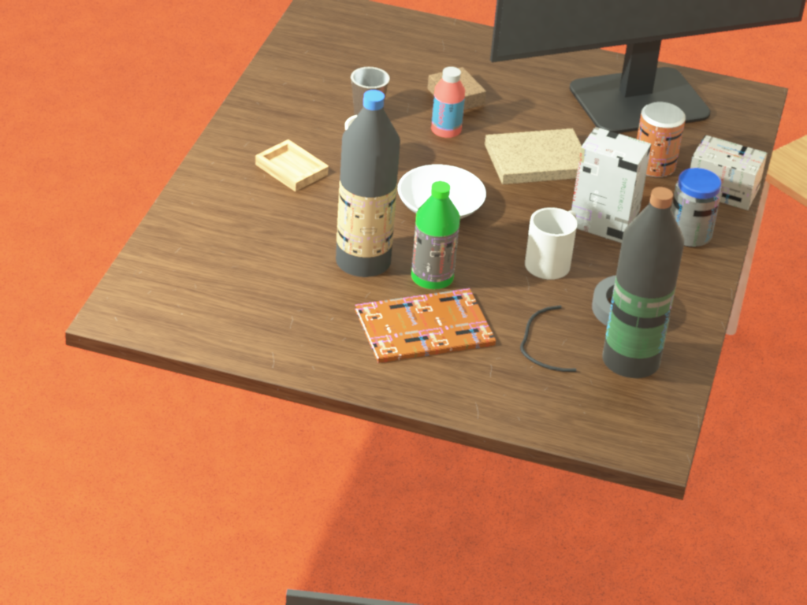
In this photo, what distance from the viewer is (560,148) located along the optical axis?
10.727ft

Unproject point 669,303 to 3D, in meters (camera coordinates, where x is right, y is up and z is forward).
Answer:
(0.388, -0.002, 2.783)

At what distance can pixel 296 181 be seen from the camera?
3152 millimetres

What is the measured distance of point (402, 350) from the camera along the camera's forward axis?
2854 mm

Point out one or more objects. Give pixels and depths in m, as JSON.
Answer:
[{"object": "bottle", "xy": [644, 289], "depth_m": 2.746}]

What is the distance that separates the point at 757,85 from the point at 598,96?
0.313 meters

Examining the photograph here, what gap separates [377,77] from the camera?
130.47 inches

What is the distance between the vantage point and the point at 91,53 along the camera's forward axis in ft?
16.391

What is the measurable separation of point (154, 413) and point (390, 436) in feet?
1.616

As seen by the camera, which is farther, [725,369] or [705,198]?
[725,369]

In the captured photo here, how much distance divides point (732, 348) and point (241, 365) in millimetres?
1717

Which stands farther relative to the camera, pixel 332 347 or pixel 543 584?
pixel 543 584

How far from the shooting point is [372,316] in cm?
291.0

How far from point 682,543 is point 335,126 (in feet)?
3.688

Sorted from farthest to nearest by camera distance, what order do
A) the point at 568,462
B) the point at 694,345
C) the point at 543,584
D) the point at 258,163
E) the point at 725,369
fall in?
the point at 725,369
the point at 543,584
the point at 258,163
the point at 694,345
the point at 568,462

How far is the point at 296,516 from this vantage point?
375.6 centimetres

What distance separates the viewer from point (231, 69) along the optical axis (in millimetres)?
4978

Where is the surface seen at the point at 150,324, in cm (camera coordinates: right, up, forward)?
(-38.2, -3.4, 287.7)
